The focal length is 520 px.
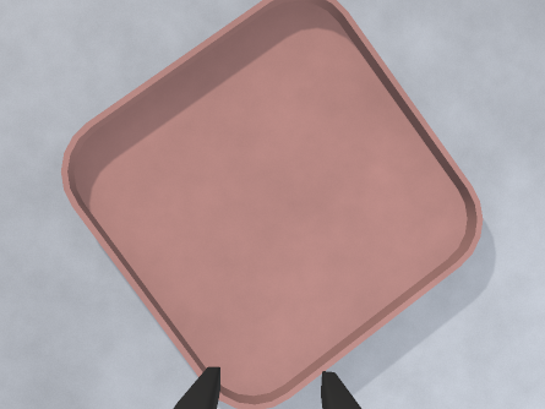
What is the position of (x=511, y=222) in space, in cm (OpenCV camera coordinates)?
(17.3, 1.3, 37.7)

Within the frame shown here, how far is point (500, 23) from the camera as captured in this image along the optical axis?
374 millimetres

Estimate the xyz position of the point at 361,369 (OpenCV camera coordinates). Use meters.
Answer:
(0.063, 0.115, 0.369)

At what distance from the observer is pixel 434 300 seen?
1.223ft

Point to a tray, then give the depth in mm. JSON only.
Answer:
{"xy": [273, 196], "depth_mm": 357}

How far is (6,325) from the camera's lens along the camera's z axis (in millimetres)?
345

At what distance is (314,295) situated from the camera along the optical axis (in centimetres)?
36.2

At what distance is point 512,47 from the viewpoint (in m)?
0.375

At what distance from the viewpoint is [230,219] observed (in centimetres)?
35.5

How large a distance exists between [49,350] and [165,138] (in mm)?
162

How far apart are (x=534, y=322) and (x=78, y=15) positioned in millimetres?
388

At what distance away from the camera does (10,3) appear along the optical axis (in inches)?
13.43

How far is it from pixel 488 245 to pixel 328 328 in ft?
0.426

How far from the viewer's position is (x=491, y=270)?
1.235ft
